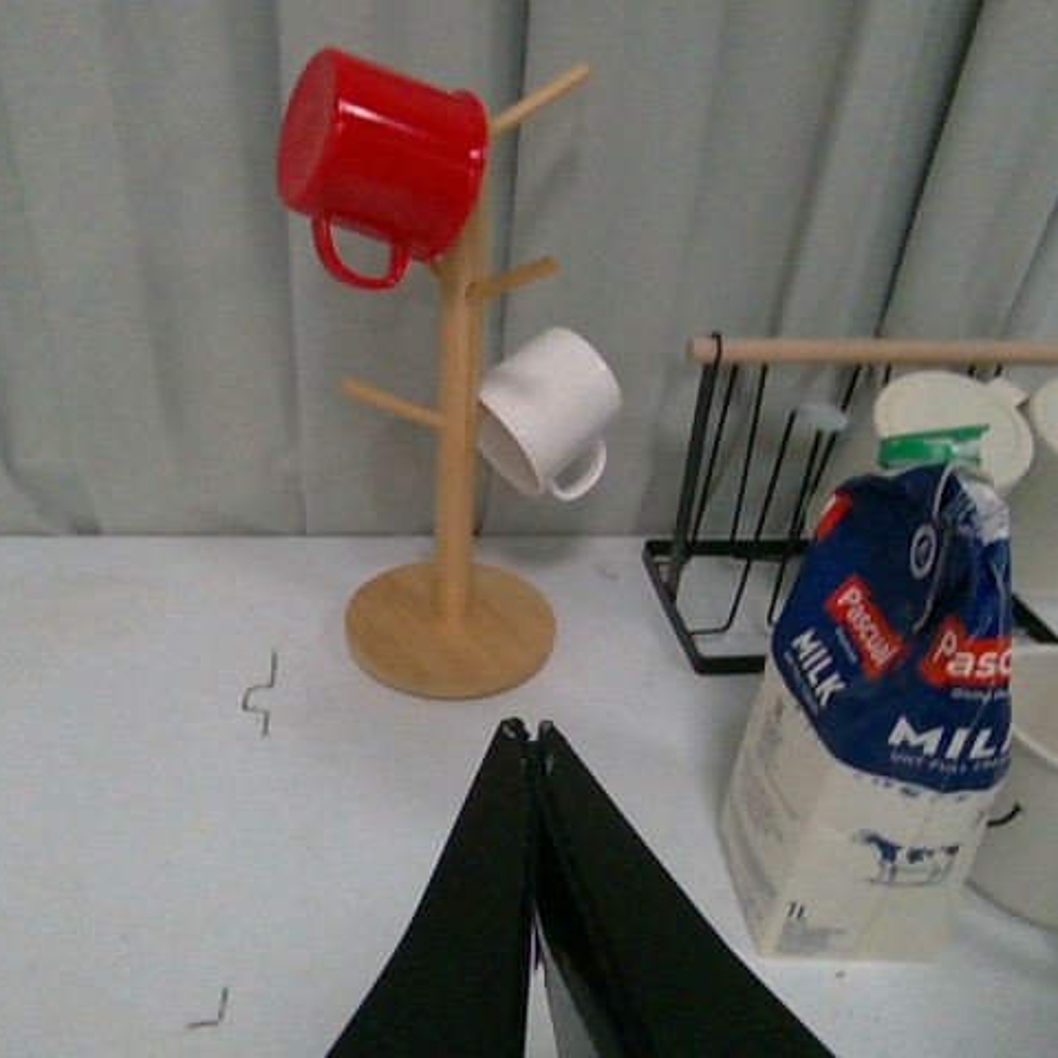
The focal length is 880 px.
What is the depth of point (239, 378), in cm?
54.5
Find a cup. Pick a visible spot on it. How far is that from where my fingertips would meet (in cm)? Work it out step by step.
Where the fingertips would meet: at (507, 728), depth ≈ 10.2 cm
Cup: at (549, 402), depth ≈ 46.3 cm
Ahead = object depth - fingertip depth = 46.3 - 10.2 = 36.1 cm
Right of the fingertips ≈ 5.4 cm
Down from the fingertips ≈ -9.5 cm
Distance = √(ahead² + right² + down²) = √(36.1² + 5.4² + (-9.5)²) = 37.7 cm
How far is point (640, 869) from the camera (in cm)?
7.5
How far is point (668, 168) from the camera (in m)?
0.480
